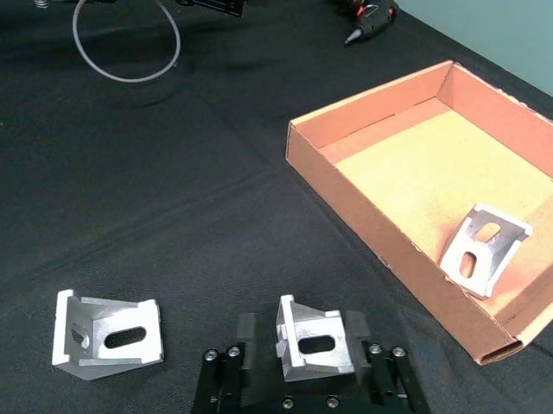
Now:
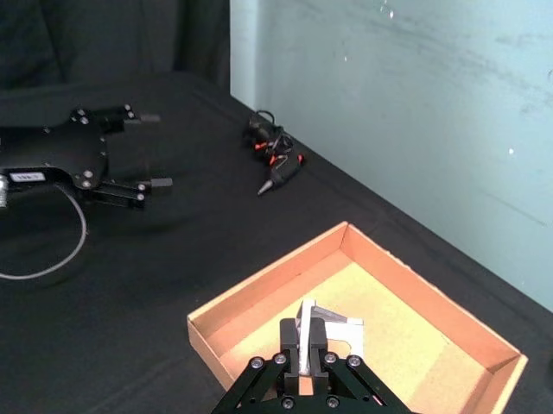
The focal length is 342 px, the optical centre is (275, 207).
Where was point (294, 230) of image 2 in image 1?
[385, 79]
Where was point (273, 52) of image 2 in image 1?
out of view
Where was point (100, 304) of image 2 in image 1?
[195, 123]
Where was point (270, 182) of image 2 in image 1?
[358, 31]
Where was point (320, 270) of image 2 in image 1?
[415, 113]
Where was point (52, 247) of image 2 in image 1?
[142, 75]
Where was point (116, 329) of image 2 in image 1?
[213, 143]
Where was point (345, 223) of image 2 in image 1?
[450, 62]
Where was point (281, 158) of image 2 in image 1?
[370, 7]
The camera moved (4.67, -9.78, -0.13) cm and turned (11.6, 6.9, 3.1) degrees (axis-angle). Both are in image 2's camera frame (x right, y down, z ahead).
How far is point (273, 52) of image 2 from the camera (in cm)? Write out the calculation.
In image 1: out of view, so can't triangulate
Depth by eye ≈ 96.5 cm
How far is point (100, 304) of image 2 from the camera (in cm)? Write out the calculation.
In image 1: (195, 123)
Lens distortion: small
Corrected for the turn = (195, 123) rotated by (-11.6, -6.9, -3.1) degrees = (150, 198)
Disparity in y = 198 - 304 = -106 px
Pixels from centre = 198 - 207 = -9 px
Depth = (focal length * move down - pixels from centre * move ahead) / disparity = (342 * (-9.78) - (-9) * (-0.13)) / (-106) = (-3344.76 - 1.17) / (-106) = -3345.93 / (-106) = 31.6 cm
